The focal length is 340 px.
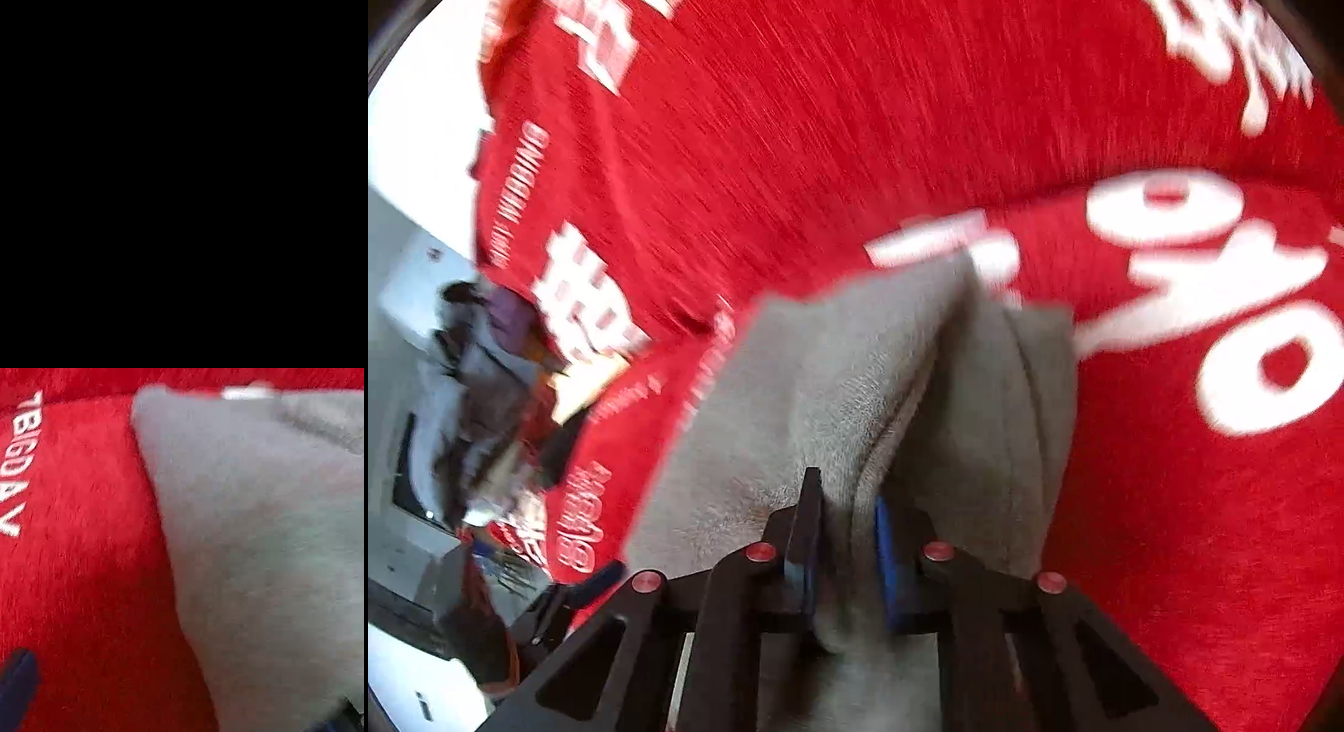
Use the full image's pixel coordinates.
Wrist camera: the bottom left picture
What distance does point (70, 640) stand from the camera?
16.0cm

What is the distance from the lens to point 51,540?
0.205 metres

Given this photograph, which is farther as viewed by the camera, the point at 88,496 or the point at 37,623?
the point at 88,496

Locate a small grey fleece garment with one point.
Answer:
[316,541]

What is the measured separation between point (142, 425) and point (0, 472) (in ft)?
0.433

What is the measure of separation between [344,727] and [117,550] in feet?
0.510

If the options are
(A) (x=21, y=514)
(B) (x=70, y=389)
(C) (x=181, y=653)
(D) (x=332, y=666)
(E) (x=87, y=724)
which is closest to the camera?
(D) (x=332, y=666)

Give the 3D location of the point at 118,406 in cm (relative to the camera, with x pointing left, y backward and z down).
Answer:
(6.2, -31.9, -14.5)

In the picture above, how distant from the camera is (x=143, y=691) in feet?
0.474

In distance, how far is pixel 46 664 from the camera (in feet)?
0.495

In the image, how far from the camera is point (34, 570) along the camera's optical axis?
0.619 feet

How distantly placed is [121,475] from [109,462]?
22mm

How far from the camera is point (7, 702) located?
79 millimetres

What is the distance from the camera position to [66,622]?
16.6 centimetres

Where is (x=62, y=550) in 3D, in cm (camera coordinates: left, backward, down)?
(7.2, -19.8, 0.0)

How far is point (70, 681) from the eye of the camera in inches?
5.75

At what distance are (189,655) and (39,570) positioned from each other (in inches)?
3.99

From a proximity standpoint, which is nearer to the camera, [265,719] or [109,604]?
[265,719]
